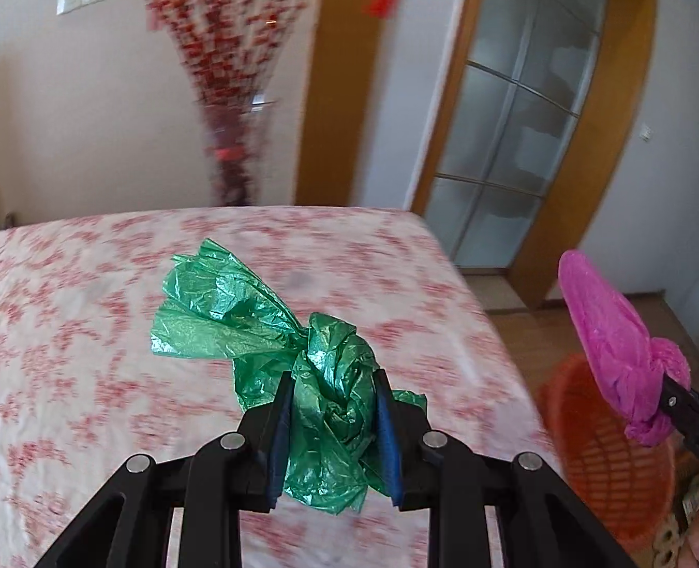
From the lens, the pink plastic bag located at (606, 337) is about 12.9 centimetres away.
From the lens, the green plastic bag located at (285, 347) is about 11.4 centimetres away.
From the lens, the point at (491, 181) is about 135.0 centimetres away.
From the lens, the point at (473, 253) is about 164.6 centimetres away.
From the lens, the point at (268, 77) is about 62.5 centimetres away.
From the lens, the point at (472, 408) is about 24.9 centimetres away.
